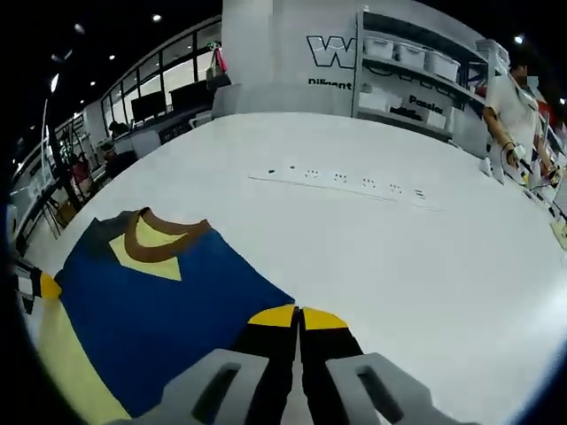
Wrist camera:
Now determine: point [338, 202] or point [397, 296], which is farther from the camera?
Point [338, 202]

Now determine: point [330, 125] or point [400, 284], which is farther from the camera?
Point [330, 125]

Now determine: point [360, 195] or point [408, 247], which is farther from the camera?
Point [360, 195]

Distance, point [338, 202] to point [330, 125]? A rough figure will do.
~433 millimeters

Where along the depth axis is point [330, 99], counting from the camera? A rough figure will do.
~731 millimeters

